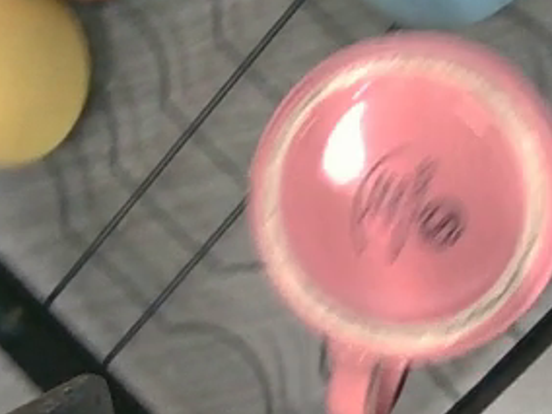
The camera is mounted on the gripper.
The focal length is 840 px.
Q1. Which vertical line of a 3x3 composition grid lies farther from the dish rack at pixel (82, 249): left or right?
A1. right

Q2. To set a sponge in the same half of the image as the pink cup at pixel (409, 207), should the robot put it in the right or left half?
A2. right

